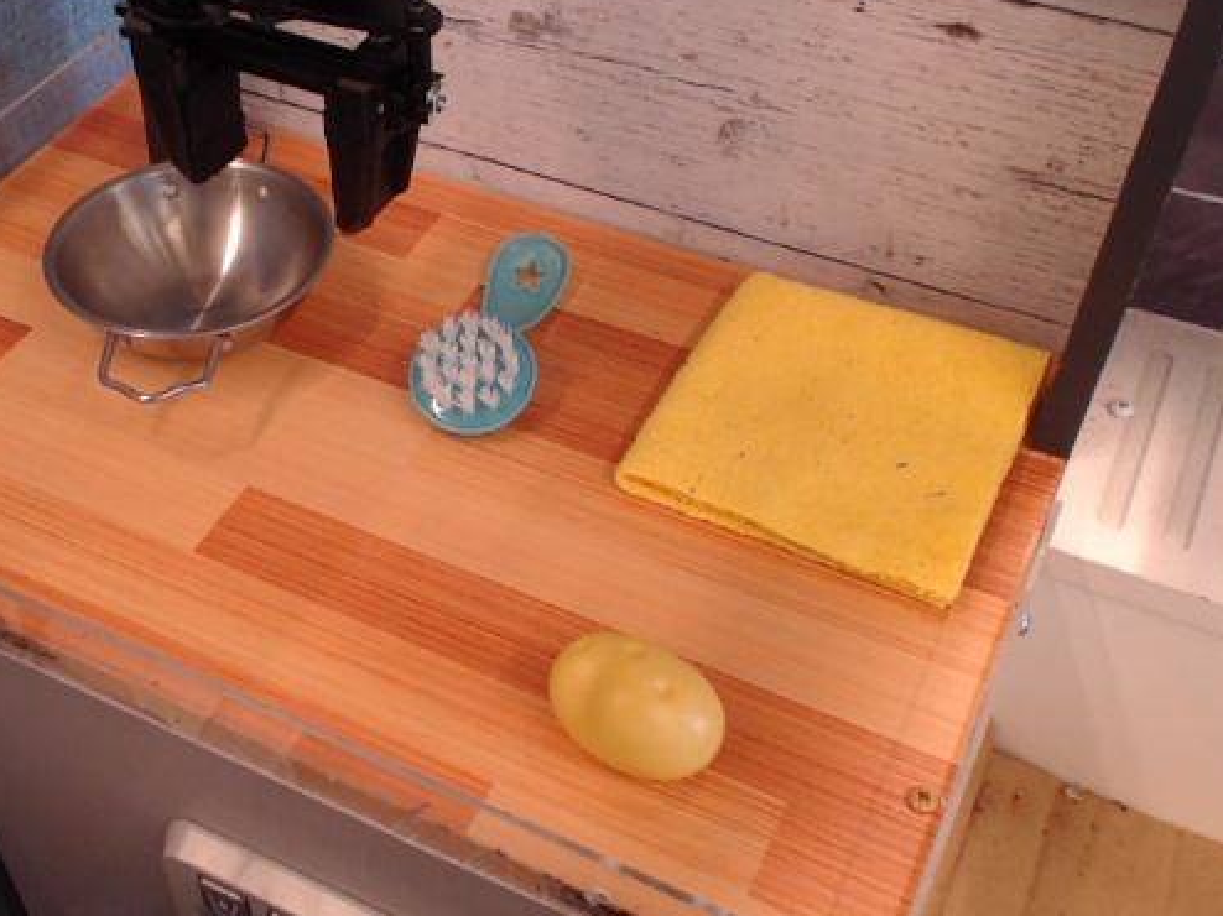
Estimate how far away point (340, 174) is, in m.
0.409
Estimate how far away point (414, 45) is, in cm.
38.3
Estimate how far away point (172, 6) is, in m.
0.415
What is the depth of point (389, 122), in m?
0.400
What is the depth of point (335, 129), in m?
0.398
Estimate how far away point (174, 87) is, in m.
0.421
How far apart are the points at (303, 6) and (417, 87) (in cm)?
3.5
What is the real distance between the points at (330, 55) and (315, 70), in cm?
0.6
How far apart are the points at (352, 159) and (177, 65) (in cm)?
6.0
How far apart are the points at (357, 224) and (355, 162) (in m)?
0.023
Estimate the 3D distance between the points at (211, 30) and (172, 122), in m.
0.031
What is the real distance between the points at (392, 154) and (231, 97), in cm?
5.7
